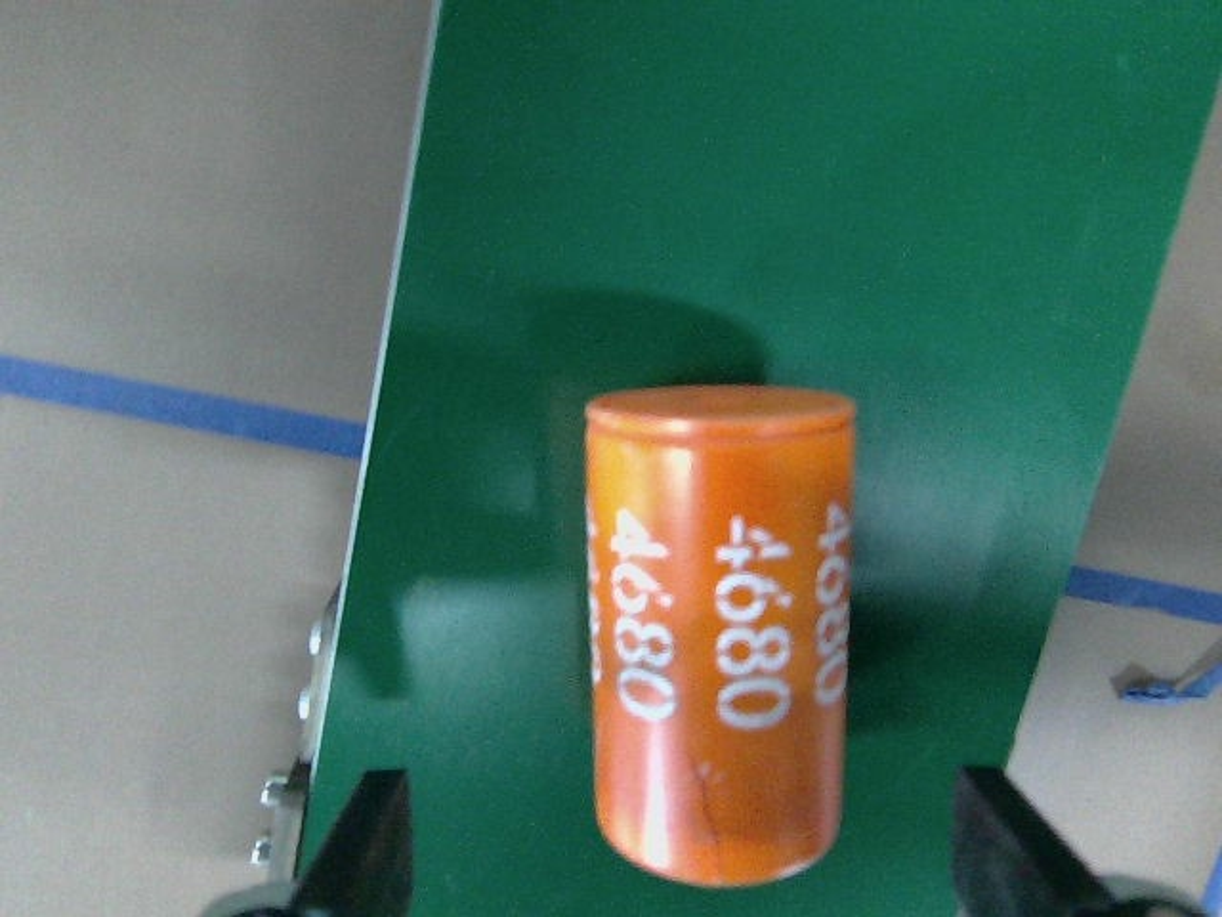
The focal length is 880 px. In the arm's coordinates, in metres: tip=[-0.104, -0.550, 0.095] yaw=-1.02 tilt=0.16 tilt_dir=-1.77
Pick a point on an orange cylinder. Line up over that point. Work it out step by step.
Orange cylinder: pixel (718, 486)
Spot straight below the gripper: (684, 779)
Offset right in the picture ~ 0.003 m
Offset up in the picture ~ 0.058 m
Picture right, in the arm's axes = (cos(yaw), sin(yaw)) = (cos(-1.02), sin(-1.02)) = (0.523, -0.852)
Picture up, in the arm's axes = (-sin(yaw), cos(yaw)) = (0.852, 0.523)
Move = offset right * picture right + offset up * picture up = 0.003 * (0.523, -0.852) + 0.058 * (0.852, 0.523) = (0.051, 0.028) m
Goal = tip + move = (-0.104, -0.550) + (0.051, 0.028) = (-0.053, -0.522) m
Distance to move = sqrt(0.051**2 + 0.028**2) = 0.058 m
Already lined up (within 0.02 m)? 0.058 >= 0.02, so no
